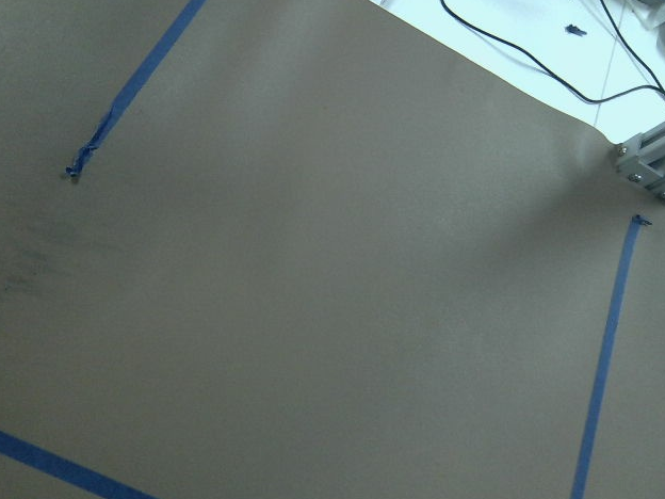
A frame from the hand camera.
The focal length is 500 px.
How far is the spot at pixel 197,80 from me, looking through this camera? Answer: The camera is 35.3 cm from the spot at pixel 197,80.
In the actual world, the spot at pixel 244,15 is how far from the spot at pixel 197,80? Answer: They're about 7.1 cm apart.
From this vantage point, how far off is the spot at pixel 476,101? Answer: 41.9 cm, roughly.
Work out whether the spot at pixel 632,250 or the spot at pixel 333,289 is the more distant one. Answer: The spot at pixel 632,250 sits farther back.
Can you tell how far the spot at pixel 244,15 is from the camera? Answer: About 38.0 cm.
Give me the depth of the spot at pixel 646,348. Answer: Somewhere near 39.4 cm.
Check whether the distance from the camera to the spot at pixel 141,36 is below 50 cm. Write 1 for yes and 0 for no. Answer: 1
